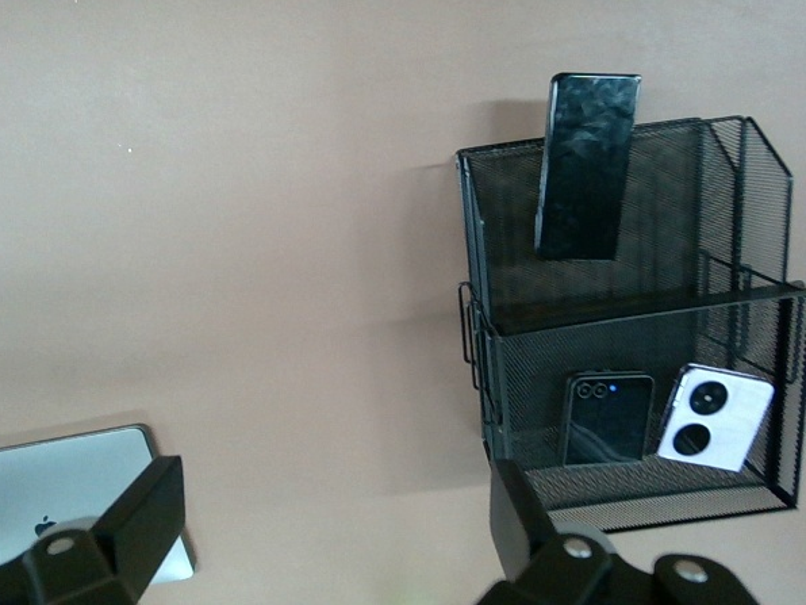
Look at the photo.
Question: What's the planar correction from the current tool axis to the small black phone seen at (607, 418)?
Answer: 8.6 inches right, then 3.7 inches down

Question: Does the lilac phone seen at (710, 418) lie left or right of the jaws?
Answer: right

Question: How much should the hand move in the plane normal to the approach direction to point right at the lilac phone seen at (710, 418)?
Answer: 11.8 inches right, then 3.5 inches down

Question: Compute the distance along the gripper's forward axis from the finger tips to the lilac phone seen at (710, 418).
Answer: approx. 10.6 inches

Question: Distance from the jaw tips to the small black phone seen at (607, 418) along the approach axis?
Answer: approx. 11.2 inches

